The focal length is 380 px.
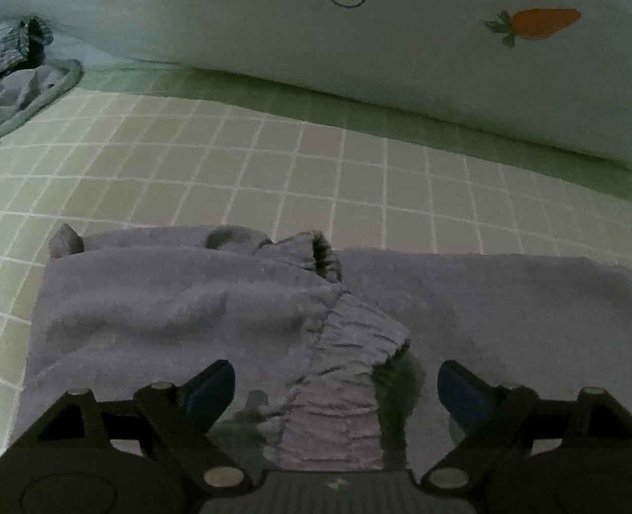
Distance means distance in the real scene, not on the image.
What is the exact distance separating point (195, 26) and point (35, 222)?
22.7 cm

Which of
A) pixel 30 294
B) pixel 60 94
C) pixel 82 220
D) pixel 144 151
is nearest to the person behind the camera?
pixel 30 294

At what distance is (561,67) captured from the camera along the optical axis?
237 millimetres

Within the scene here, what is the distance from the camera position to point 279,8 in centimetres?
25.8

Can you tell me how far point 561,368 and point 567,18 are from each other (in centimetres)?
25.4

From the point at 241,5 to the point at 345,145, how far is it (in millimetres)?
156

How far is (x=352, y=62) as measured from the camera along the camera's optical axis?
0.297 meters

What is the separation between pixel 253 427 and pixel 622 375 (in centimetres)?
25.3

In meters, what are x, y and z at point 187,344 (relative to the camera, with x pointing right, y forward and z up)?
(-0.065, 0.179, -0.043)

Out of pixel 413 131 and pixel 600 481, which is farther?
pixel 413 131

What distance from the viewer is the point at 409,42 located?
259 millimetres

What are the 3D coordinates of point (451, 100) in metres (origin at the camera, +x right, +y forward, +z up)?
(0.120, 0.309, 0.144)

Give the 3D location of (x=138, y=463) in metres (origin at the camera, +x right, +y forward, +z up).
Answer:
(-0.035, 0.058, -0.038)

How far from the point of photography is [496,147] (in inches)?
13.16

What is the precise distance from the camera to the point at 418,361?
0.680 feet

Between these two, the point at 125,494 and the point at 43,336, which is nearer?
the point at 125,494

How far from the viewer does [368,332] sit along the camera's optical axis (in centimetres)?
15.8

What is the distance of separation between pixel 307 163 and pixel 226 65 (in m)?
0.152

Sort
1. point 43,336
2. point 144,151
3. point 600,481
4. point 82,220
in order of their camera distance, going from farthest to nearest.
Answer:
point 144,151, point 82,220, point 43,336, point 600,481

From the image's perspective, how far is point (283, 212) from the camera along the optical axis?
0.271m

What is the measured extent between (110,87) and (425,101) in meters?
0.357

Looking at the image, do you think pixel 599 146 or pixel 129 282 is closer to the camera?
pixel 129 282

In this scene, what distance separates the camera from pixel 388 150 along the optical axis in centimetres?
31.7
